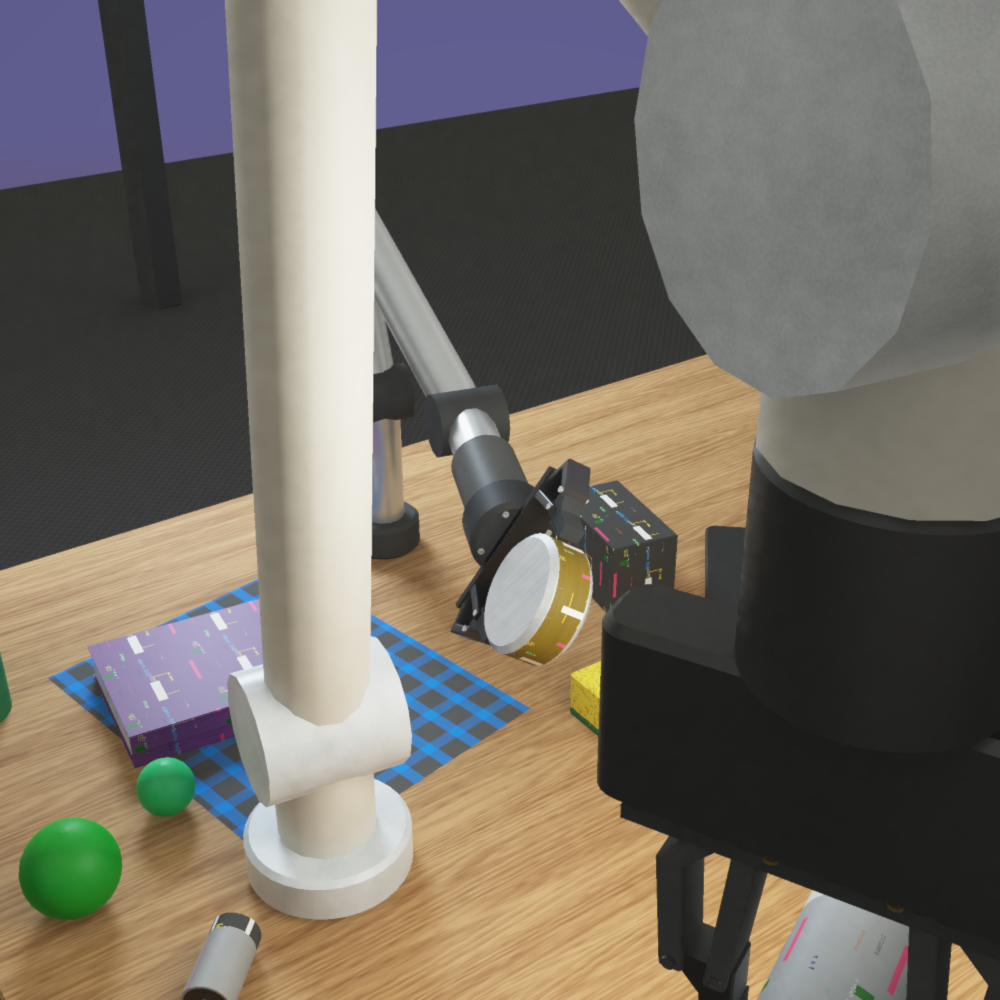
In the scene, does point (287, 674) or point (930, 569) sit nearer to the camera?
point (930, 569)

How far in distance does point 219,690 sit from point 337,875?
0.241 meters

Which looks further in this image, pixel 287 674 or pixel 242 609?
pixel 242 609

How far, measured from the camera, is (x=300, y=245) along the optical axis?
63.2 cm

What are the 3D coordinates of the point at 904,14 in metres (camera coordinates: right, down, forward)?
(0.064, -0.076, 0.206)

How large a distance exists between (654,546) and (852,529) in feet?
3.002

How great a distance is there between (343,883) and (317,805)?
5.6 centimetres

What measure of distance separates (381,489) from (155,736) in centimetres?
35.4

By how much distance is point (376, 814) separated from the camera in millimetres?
928

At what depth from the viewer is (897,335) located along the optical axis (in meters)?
0.225

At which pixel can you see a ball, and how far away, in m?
(165, 787), 0.954 m

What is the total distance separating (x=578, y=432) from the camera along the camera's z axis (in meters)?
1.551

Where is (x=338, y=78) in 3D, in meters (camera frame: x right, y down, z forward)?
(-0.073, -0.190, 0.589)

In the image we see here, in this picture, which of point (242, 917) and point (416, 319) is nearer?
point (242, 917)

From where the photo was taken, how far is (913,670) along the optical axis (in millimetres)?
286

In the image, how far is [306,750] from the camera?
828mm

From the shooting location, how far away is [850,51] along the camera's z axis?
218mm

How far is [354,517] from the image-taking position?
74.7 centimetres
